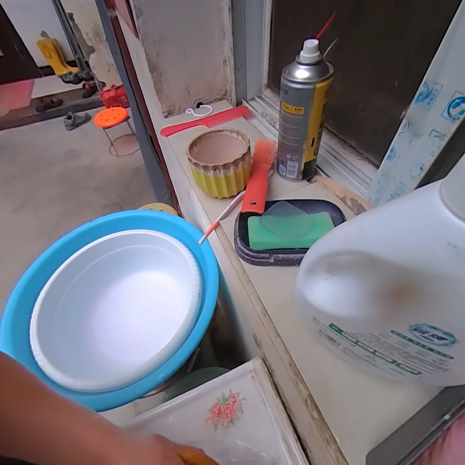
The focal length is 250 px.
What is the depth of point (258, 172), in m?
0.390
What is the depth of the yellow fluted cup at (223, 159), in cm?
39.7
